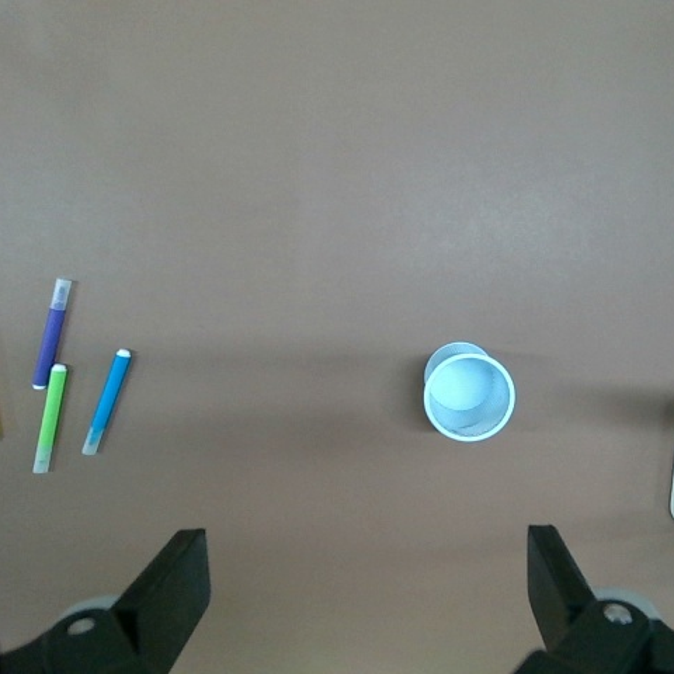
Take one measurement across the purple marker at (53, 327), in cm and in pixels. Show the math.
Real span ≈ 12.9 cm
Opposite edges: (39, 388), (65, 280)
Span in the image = sqrt((65 - 39)^2 + (388 - 280)^2) = 111 px
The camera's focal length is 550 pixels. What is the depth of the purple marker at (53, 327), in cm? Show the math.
Distance from the camera = focal length * real span / span in the image = 550 * 12.9 / 111 = 63.9 cm
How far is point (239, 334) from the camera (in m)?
0.629
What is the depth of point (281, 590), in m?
0.664
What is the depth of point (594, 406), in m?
0.637
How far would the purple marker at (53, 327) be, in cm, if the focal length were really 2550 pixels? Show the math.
Distance from the camera = focal length * real span / span in the image = 2550 * 12.9 / 111 = 296.4 cm
